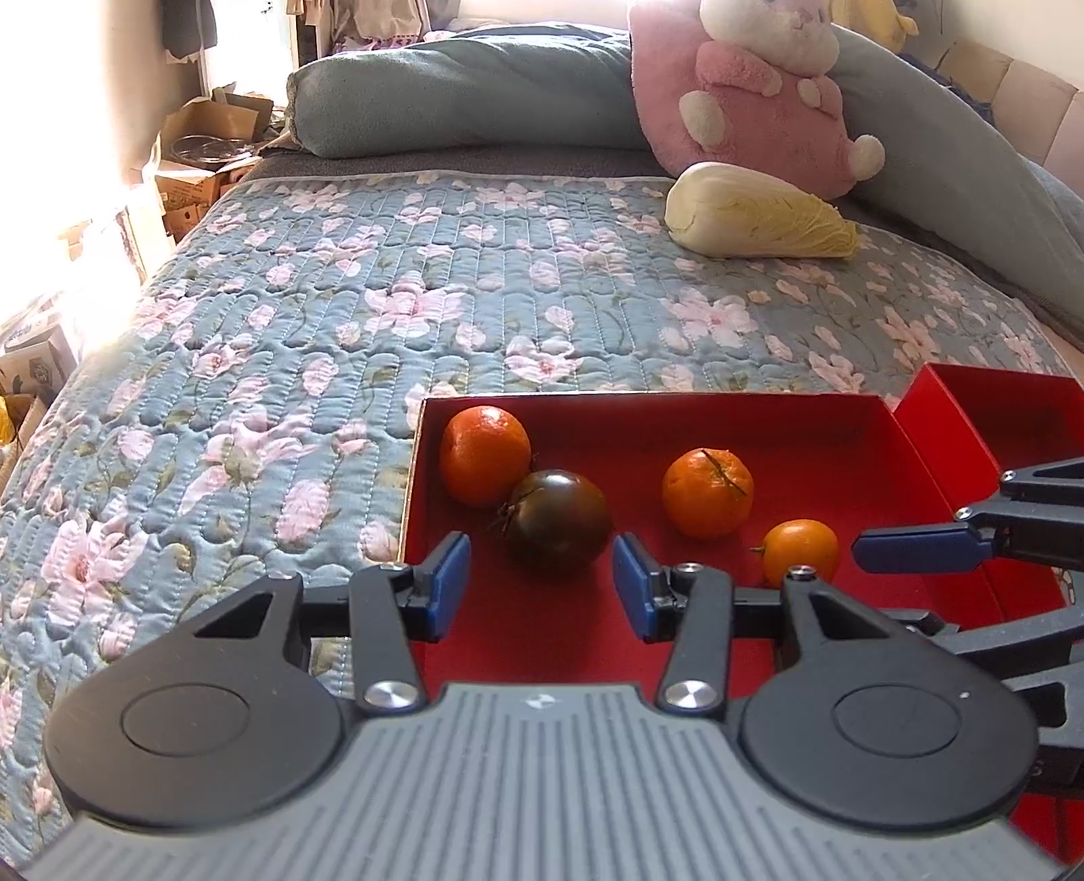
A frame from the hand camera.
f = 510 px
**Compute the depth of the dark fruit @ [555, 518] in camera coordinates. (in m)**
About 0.177 meters from the camera.

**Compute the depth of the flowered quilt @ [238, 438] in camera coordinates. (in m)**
About 0.225 meters from the camera.

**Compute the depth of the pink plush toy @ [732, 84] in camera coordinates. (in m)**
About 0.439 meters from the camera.

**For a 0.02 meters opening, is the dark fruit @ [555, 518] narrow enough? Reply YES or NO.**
NO

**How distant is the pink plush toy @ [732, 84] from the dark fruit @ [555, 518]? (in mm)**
Around 529 millimeters.

